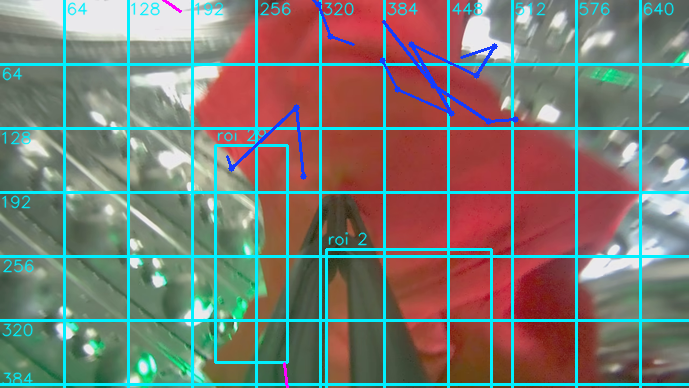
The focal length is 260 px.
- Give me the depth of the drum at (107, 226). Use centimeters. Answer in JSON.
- {"estimate_cm": 14.3}
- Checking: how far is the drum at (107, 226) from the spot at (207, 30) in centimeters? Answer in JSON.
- {"estimate_cm": 13.5}
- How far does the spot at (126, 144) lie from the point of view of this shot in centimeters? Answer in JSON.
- {"estimate_cm": 15.9}
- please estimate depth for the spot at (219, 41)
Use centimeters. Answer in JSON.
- {"estimate_cm": 17.5}
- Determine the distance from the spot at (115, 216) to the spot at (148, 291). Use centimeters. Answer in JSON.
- {"estimate_cm": 4.7}
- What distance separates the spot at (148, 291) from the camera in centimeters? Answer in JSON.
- {"estimate_cm": 13.9}
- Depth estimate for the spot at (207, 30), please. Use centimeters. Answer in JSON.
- {"estimate_cm": 17.3}
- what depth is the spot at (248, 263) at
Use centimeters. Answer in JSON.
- {"estimate_cm": 15.9}
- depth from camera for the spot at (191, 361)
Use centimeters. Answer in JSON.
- {"estimate_cm": 13.7}
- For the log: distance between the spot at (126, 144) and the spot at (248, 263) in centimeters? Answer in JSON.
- {"estimate_cm": 10.5}
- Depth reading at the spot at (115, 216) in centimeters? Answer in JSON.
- {"estimate_cm": 14.6}
